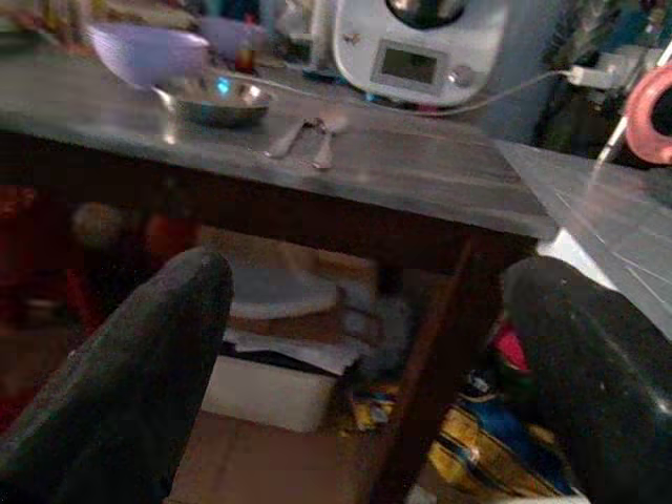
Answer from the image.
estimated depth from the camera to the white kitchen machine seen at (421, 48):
72 cm
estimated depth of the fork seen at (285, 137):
45 cm
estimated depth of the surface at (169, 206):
44 cm
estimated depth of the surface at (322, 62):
90 cm
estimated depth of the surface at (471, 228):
42 cm
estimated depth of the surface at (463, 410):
79 cm
